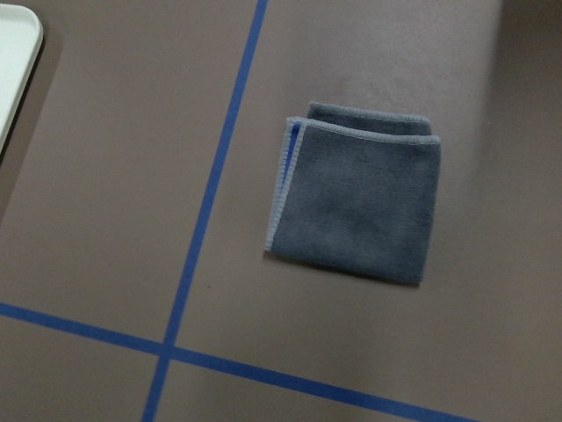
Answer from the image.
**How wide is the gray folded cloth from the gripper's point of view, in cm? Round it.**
13

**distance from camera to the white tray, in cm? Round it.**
41

